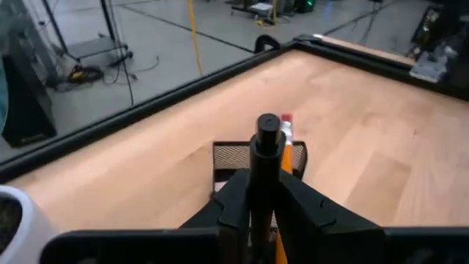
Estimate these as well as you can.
Query: From the end effector's own viewpoint, up or down to point at the slim black pen seen at x=267, y=147? Use a full sentence.
Result: In the camera picture, the jaws need to travel toward the slim black pen seen at x=267, y=147 by going up.
